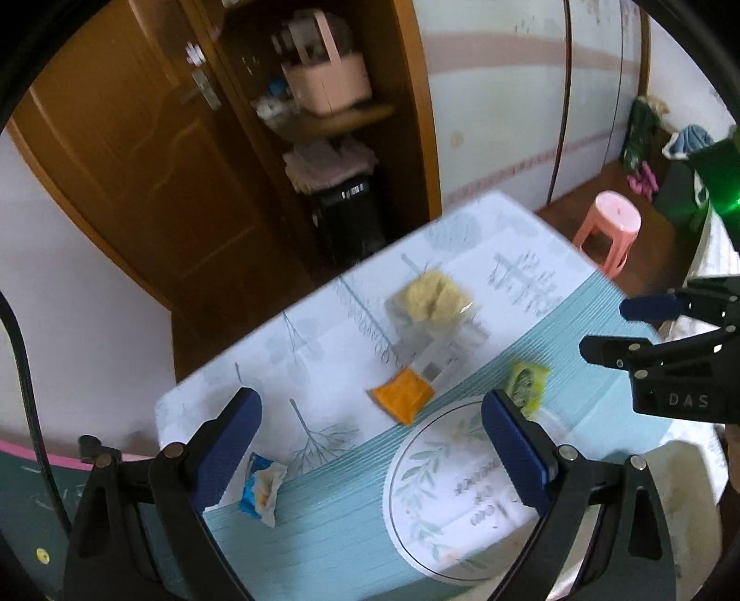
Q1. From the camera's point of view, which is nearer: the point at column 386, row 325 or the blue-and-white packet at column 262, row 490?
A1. the blue-and-white packet at column 262, row 490

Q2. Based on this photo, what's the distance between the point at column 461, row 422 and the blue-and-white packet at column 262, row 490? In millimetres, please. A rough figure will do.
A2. 212 mm

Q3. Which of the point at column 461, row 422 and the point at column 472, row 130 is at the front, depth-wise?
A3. the point at column 461, row 422

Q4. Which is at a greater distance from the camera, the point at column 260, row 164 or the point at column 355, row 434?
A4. the point at column 260, row 164

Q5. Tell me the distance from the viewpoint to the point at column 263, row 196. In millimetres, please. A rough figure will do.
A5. 1153 mm

